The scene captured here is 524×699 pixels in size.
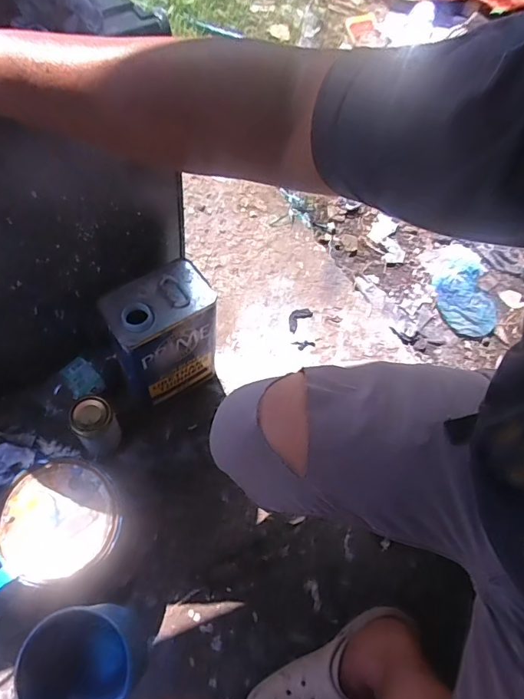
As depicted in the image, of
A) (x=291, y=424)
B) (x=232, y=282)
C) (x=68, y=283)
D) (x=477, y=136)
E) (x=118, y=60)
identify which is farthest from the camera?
(x=232, y=282)

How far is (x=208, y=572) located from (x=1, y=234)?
604 millimetres

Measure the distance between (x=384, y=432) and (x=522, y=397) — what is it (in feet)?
0.545

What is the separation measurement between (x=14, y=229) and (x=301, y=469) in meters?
0.451

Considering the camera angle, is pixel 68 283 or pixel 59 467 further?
pixel 68 283

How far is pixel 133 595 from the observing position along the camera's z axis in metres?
0.687

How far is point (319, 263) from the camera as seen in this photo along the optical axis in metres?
1.096

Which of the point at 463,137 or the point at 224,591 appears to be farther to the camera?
the point at 224,591

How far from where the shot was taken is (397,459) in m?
0.487

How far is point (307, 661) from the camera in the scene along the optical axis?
2.126 feet

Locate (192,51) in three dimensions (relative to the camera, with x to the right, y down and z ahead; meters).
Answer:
(-0.051, -0.203, 0.323)

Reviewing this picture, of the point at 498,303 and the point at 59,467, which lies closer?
the point at 59,467

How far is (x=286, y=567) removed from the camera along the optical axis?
75.8 centimetres

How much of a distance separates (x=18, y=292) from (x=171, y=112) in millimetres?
403

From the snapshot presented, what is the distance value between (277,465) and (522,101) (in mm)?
369

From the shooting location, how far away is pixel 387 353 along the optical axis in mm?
997

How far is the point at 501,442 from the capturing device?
38.5 cm

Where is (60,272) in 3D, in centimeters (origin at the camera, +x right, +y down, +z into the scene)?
(-29.5, -11.0, 63.5)

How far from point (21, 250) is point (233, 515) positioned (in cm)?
54.4

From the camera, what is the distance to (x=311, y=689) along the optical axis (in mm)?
625

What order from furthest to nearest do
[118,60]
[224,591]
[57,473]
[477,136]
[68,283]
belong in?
[224,591]
[68,283]
[57,473]
[118,60]
[477,136]

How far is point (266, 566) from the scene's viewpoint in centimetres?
75.5

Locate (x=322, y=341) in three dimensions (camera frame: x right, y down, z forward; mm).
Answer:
(122, -10, 983)
